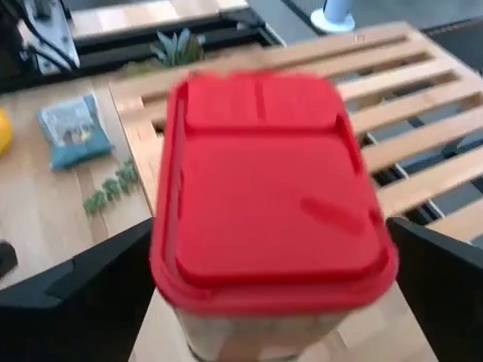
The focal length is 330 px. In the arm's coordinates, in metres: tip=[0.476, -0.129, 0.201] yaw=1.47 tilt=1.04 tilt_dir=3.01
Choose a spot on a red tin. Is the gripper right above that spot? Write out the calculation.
Red tin: pixel (268, 191)
Going straight down, the gripper lands at: (277, 234)
Error right in the picture ~ -0.008 m
Error up in the picture ~ -0.013 m, after correcting for the viewing angle (in raw pixels, the point is above the landing spot)
Picture right, in the arm's axes = (cos(yaw), sin(yaw)) = (cos(1.47), sin(1.47)) = (0.101, 0.995)
Picture up, in the arm's axes = (-sin(yaw), cos(yaw)) = (-0.995, 0.101)
Move = error right * picture right + error up * picture up = -0.008 * (0.101, 0.995) + (-0.013) * (-0.995, 0.101) = (0.012, -0.009) m
Target = tip + move = (0.476, -0.129) + (0.012, -0.009) = (0.488, -0.138) m
Distance to move = sqrt(0.012**2 + (-0.009)**2) = 0.015 m
Lined up (within 0.02 m)? 0.015 < 0.02, so yes
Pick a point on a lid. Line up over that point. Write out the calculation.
Lid: pixel (273, 216)
Going straight down, the gripper lands at: (277, 234)
Error right in the picture ~ -0.007 m
Error up in the picture ~ -0.019 m, after correcting for the viewing angle (in raw pixels, the point is above the landing spot)
Picture right, in the arm's axes = (cos(yaw), sin(yaw)) = (cos(1.47), sin(1.47)) = (0.101, 0.995)
Picture up, in the arm's axes = (-sin(yaw), cos(yaw)) = (-0.995, 0.101)
Move = error right * picture right + error up * picture up = -0.007 * (0.101, 0.995) + (-0.019) * (-0.995, 0.101) = (0.018, -0.009) m
Target = tip + move = (0.476, -0.129) + (0.018, -0.009) = (0.494, -0.138) m
Distance to move = sqrt(0.018**2 + (-0.009)**2) = 0.02012 m
Lined up before the move (within 0.02 m)? 0.02012 >= 0.02, so no
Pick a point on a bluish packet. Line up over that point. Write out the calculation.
Bluish packet: pixel (74, 129)
Going straight down, the gripper lands at: (277, 234)
Error right in the picture ~ -0.203 m
Error up in the picture ~ 0.228 m
Picture right, in the arm's axes = (cos(yaw), sin(yaw)) = (cos(1.47), sin(1.47)) = (0.101, 0.995)
Picture up, in the arm's axes = (-sin(yaw), cos(yaw)) = (-0.995, 0.101)
Move = error right * picture right + error up * picture up = -0.203 * (0.101, 0.995) + 0.228 * (-0.995, 0.101) = (-0.247, -0.179) m
Target = tip + move = (0.476, -0.129) + (-0.247, -0.179) = (0.229, -0.308) m
Distance to move = sqrt((-0.247)**2 + (-0.179)**2) = 0.305 m
Lined up before the move (within 0.02 m)? 0.305 >= 0.02, so no
